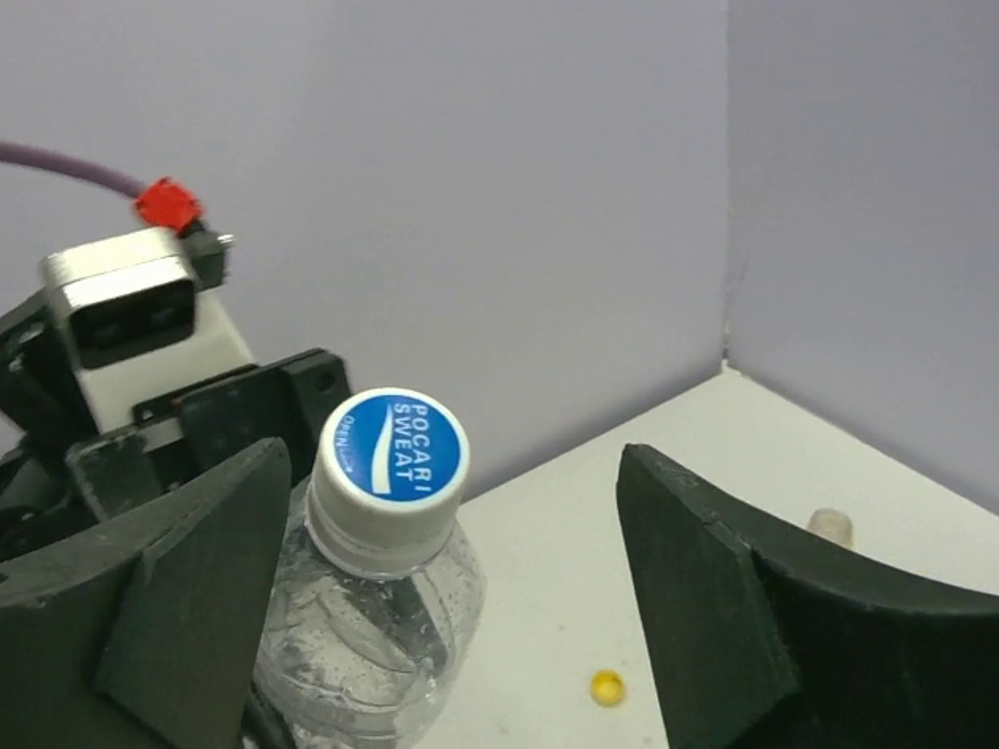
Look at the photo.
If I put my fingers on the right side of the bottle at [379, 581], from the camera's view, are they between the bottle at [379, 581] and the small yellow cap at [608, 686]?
yes
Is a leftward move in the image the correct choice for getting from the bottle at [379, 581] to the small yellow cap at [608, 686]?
no
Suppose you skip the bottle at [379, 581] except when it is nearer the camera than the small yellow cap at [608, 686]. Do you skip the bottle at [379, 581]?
no
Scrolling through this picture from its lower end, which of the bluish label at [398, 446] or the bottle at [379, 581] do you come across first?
the bottle
